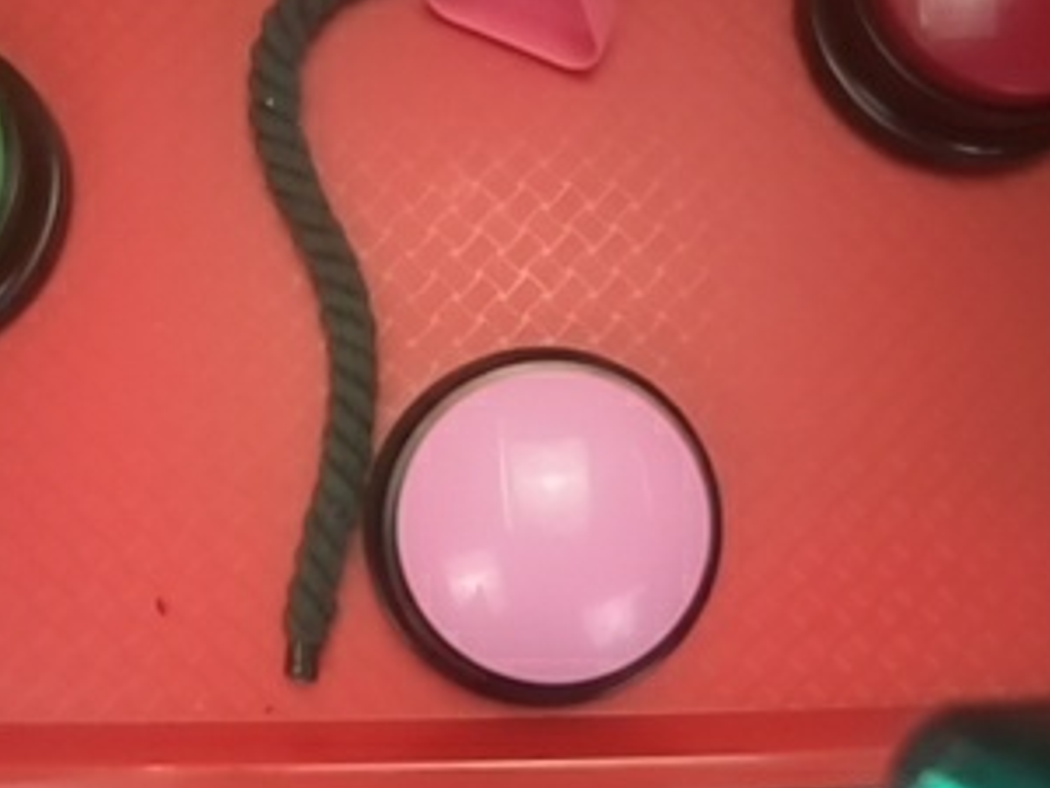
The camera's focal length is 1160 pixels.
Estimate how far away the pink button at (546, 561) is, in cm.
26.1
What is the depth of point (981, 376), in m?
0.292
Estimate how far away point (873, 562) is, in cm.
28.8
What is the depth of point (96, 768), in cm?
27.3
